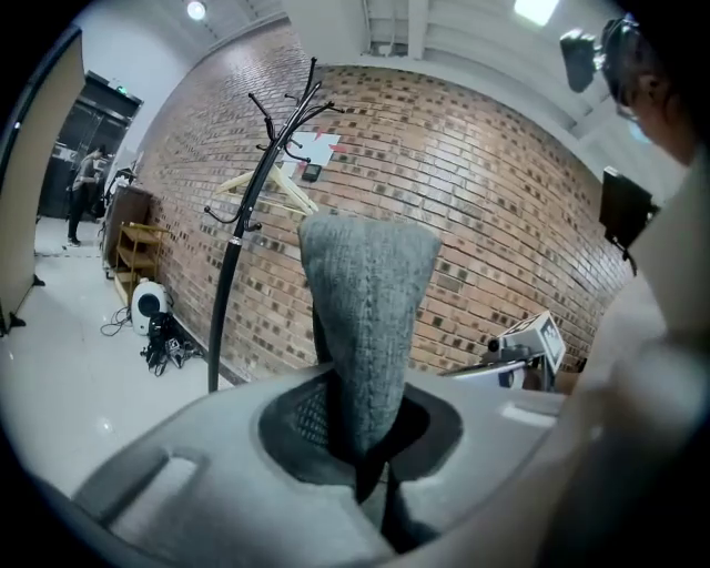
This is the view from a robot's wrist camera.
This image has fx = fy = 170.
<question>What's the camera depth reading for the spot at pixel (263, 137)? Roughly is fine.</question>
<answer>32 inches.</answer>
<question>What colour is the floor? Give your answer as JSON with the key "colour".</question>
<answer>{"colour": "white"}</answer>
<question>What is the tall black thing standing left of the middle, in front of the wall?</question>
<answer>It is a coat rack with several hooks at the top.</answer>
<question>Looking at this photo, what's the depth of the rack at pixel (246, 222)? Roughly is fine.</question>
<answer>20 inches.</answer>
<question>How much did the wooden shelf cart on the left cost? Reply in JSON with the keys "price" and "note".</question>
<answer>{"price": null, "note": "The photo can't show what it cost, so I can't tell."}</answer>
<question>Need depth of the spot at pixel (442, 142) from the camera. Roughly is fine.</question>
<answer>26 inches.</answer>
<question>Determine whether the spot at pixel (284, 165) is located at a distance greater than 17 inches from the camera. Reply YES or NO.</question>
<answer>YES.</answer>
